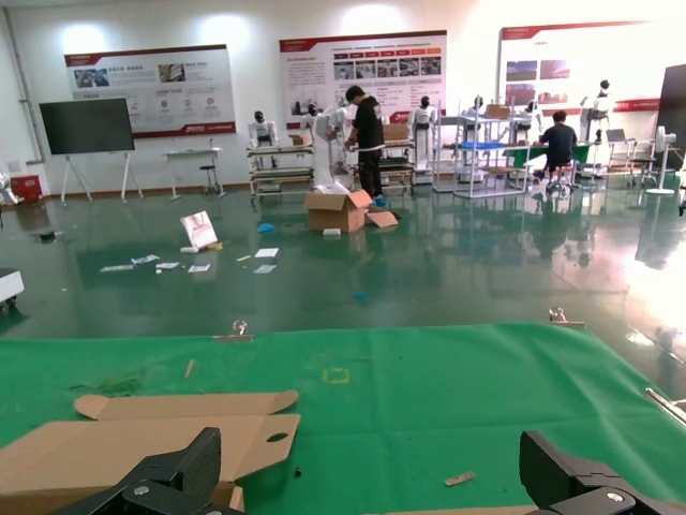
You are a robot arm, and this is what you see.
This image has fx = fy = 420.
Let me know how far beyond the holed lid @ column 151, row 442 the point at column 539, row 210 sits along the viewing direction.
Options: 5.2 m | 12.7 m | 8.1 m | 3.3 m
5.2 m
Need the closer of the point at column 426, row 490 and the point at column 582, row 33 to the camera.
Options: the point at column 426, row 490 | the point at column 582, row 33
the point at column 426, row 490
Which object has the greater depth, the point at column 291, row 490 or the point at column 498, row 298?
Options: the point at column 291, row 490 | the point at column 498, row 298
the point at column 498, row 298
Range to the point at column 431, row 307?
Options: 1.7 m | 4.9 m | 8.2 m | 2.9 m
2.9 m
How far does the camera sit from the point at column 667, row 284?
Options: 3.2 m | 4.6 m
3.2 m
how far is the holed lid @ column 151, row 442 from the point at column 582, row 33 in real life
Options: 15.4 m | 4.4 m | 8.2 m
8.2 m
